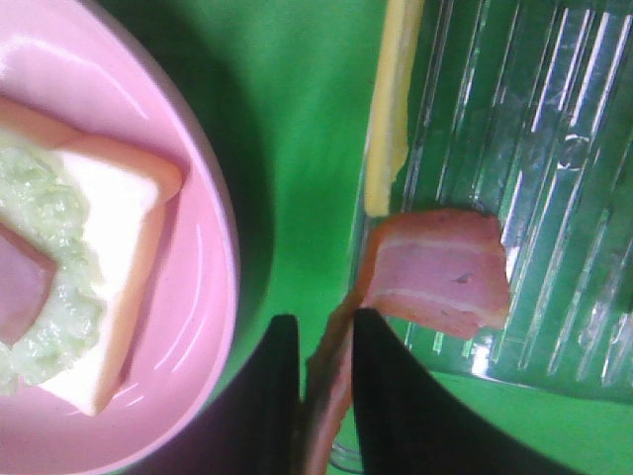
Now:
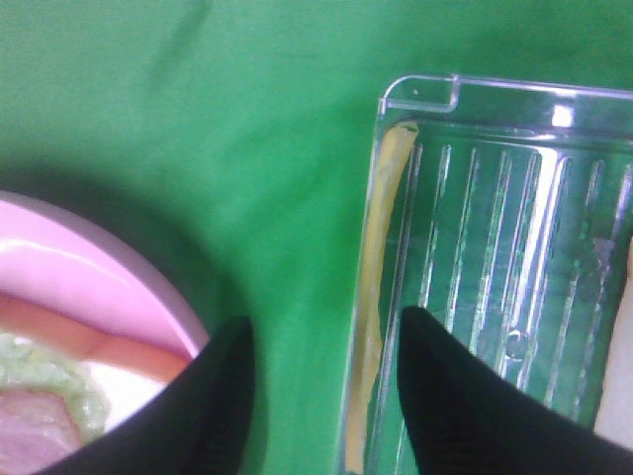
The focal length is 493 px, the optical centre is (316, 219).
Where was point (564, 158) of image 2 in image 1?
out of view
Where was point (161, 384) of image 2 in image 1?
[147, 181]
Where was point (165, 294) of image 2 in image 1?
[142, 55]
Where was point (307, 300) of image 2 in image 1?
[320, 94]
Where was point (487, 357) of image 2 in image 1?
[536, 167]
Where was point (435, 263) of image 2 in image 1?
[483, 43]
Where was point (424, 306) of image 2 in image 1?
[465, 102]
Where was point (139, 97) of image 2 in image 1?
out of view
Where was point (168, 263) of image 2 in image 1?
[152, 45]
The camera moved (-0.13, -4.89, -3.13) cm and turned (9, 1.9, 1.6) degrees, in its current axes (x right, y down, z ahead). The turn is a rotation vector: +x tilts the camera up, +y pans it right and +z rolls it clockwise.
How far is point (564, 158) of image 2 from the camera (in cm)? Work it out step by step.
In image 1: out of view, so can't triangulate
Estimated depth ≈ 18.7 cm
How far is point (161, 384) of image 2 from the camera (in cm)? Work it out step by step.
In image 1: (147, 181)
Lens distortion: small
With the camera's turn undone = (147, 181) rotated by (-9, -1.9, -1.6) degrees = (128, 264)
Parallax in y = 264 - 384 = -120 px
Pixels from centre = 264 - 219 = 45 px
Depth = (focal length · move down - pixels from centre · move ahead) / parallax = (493 · (-4.89) - 45 · (-3.13)) / (-120) = (-2410.77 - (-140.85)) / (-120) = -2269.92 / (-120) = 18.9 cm
